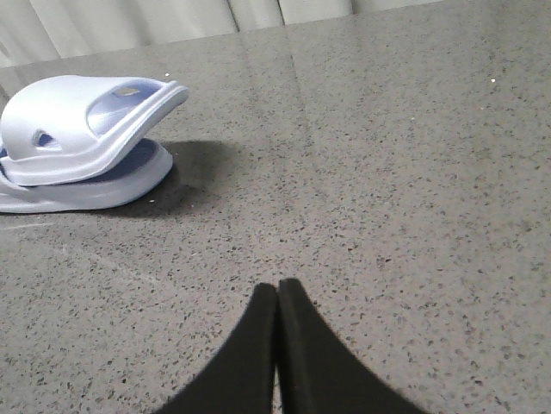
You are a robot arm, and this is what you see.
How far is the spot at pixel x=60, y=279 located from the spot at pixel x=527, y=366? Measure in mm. 281 millimetres
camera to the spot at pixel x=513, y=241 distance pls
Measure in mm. 221 millimetres
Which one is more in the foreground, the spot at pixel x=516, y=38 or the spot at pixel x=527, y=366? the spot at pixel x=527, y=366
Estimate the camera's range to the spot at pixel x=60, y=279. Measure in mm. 295 millimetres
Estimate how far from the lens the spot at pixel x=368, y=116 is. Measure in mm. 351 millimetres
